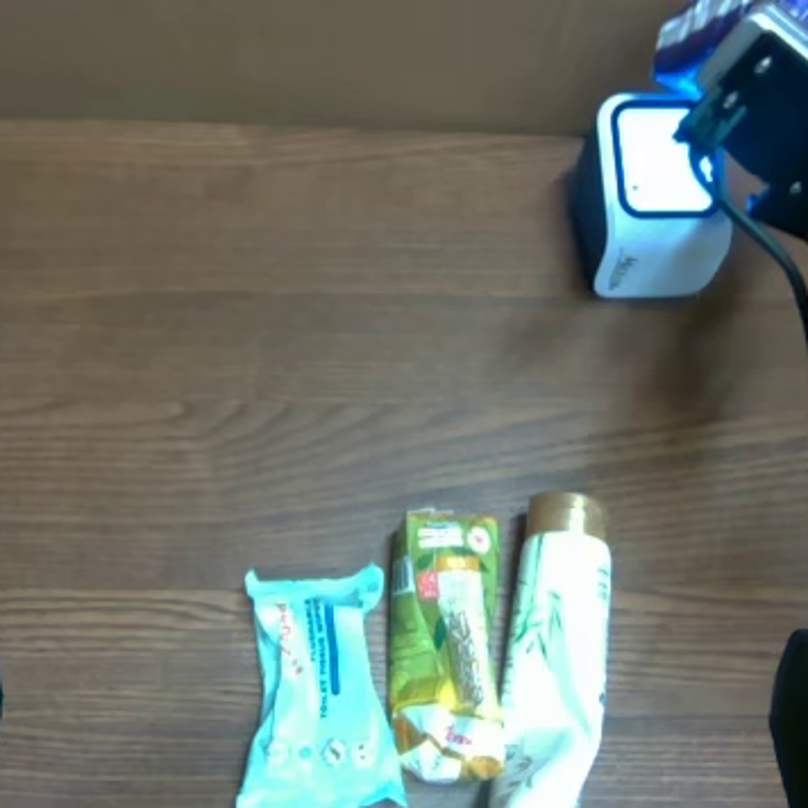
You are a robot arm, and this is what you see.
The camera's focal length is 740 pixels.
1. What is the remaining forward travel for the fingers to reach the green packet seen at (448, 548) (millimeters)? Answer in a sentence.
Looking down the gripper's axis, the fingertips are behind the green packet seen at (448, 548) by 254 mm.
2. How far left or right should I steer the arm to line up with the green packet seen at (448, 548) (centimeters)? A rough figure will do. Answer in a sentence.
The left/right gap between the gripper fingers and the green packet seen at (448, 548) measures 4 cm to the right.
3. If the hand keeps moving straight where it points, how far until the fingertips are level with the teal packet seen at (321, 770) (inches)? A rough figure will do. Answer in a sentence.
Moving straight along its axis, the tool tip reaches the level of the teal packet seen at (321, 770) after 7 in.
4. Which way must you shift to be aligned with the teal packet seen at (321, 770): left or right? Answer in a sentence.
Relative to my fingers, the teal packet seen at (321, 770) is on my left.
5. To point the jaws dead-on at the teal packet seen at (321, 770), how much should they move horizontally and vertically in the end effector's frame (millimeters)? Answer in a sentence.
Move the gripper 26 mm to the left and 250 mm down.
